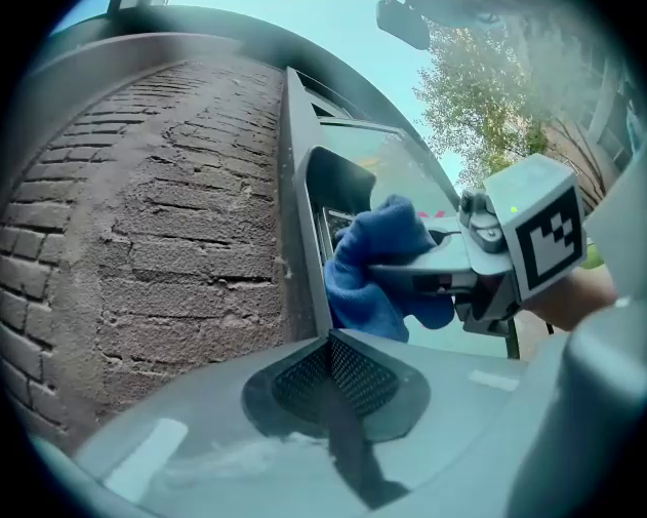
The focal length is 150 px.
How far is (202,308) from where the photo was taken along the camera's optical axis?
0.645 ft

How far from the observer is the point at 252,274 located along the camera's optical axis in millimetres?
263

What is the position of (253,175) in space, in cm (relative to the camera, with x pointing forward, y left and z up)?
(35.0, 18.0, 21.3)

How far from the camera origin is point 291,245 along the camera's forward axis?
0.236m

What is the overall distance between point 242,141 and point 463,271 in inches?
23.37

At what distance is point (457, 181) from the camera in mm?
2482

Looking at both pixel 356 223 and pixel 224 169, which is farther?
pixel 224 169

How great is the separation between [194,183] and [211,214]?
96mm

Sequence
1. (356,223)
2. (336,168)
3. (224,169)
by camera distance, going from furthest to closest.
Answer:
(224,169) → (336,168) → (356,223)

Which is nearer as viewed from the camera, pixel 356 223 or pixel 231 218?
pixel 356 223

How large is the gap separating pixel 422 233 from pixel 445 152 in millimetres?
3985

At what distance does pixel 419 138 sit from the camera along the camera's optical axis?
2.401m

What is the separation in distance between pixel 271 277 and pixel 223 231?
12.7 centimetres

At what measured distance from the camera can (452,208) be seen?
677 mm

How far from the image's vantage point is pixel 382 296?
13.0 centimetres

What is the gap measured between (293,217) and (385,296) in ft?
0.572

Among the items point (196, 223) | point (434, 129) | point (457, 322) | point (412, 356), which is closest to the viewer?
point (412, 356)

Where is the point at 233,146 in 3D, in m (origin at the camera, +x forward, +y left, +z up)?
(0.351, 0.263, 0.325)

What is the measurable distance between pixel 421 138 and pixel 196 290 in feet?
13.279

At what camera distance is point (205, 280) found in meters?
0.214

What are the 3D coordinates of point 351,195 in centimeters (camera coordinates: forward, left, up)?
(24.5, -4.6, 10.7)

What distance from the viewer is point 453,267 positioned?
96 mm

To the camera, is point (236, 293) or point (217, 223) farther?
point (217, 223)
